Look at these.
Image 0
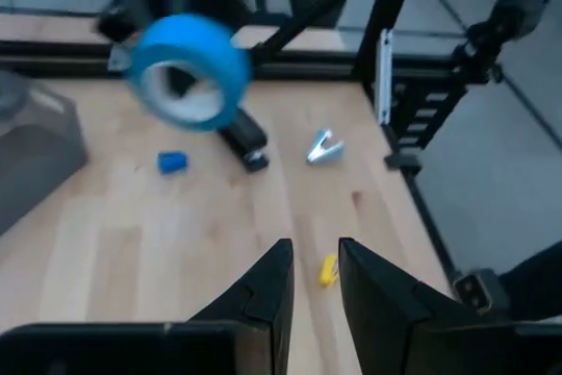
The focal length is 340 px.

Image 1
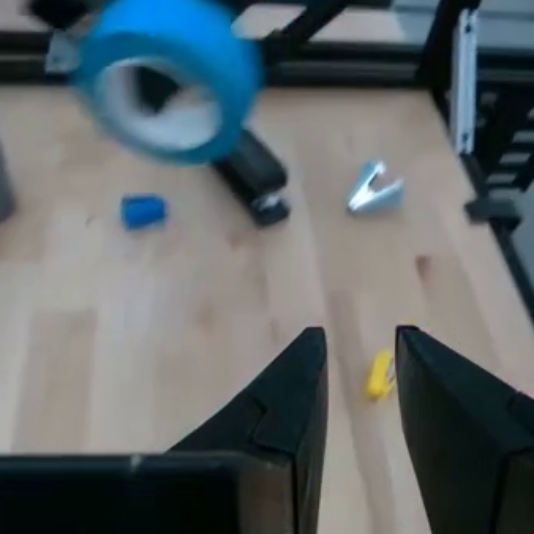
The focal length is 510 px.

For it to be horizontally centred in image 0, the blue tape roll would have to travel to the right.
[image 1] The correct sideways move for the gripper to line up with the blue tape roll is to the left.
